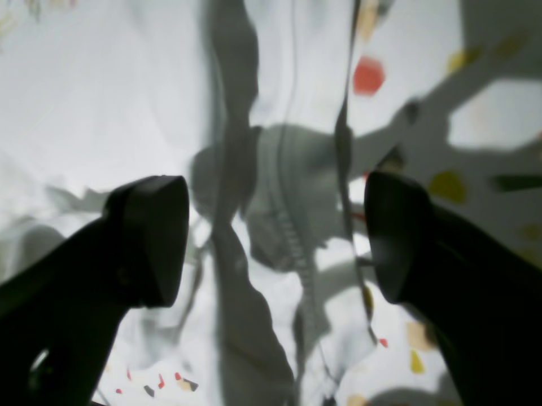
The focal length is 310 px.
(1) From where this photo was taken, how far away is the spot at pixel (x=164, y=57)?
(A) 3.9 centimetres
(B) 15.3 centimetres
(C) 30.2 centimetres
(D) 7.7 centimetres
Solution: B
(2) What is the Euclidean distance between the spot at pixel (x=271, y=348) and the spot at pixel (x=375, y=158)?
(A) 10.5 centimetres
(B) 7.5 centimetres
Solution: A
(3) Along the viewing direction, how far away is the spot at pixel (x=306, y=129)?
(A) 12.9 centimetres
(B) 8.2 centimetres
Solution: A
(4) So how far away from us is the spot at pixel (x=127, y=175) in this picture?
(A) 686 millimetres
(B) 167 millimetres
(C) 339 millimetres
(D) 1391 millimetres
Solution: B
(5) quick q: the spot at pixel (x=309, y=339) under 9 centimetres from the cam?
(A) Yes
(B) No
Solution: B
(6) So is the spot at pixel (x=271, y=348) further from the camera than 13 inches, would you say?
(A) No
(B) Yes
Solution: A
